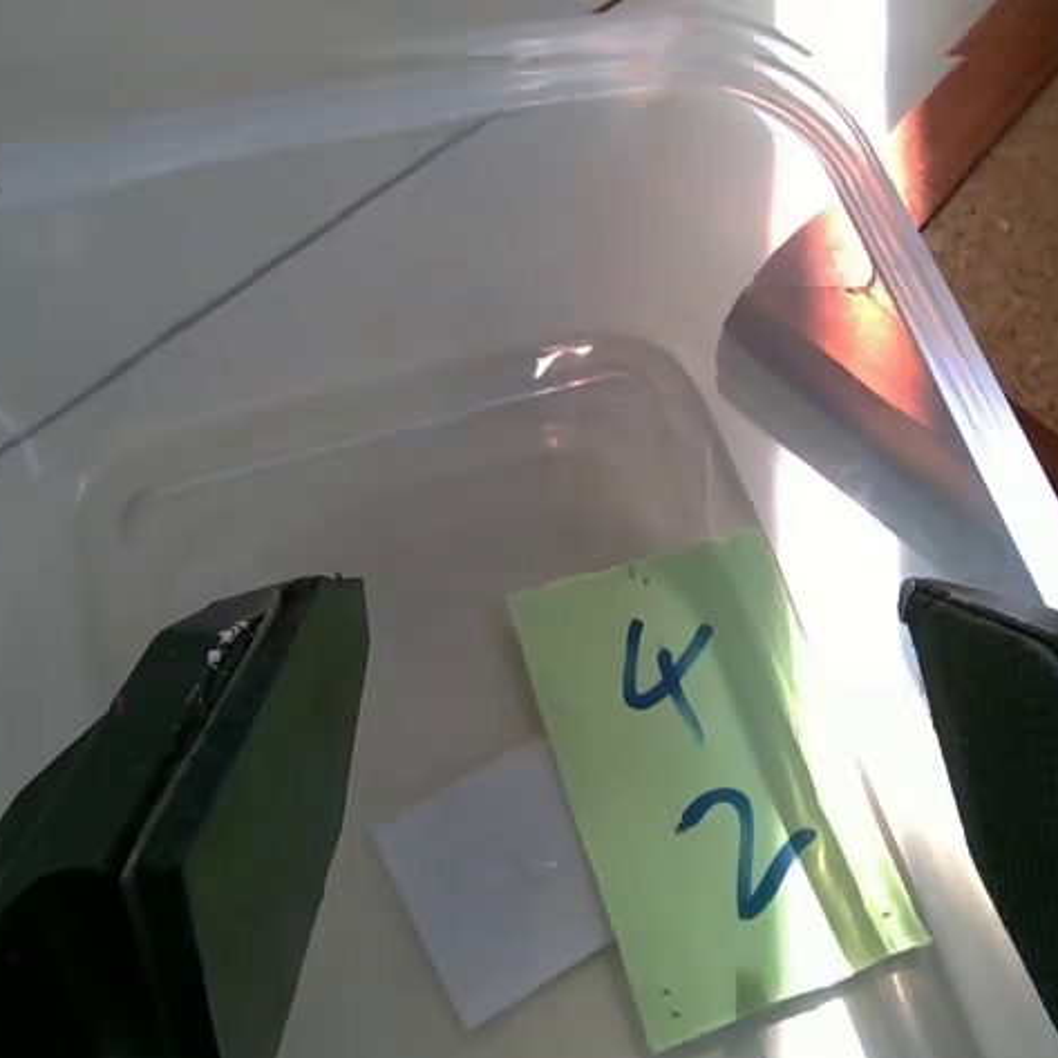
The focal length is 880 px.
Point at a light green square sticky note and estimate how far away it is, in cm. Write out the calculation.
Position in the image: (750, 882)
Endpoints: (646, 562), (790, 995)
Apparent size = √((790 - 646)² + (995 - 562)²) = 456 px
True size ≈ 8.0 cm
Depth = focal length · true size / apparent size = 880 · 8.0 / 456 = 15.4 cm
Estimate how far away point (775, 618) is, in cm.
16.8
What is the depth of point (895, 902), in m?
0.154
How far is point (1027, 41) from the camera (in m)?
0.207
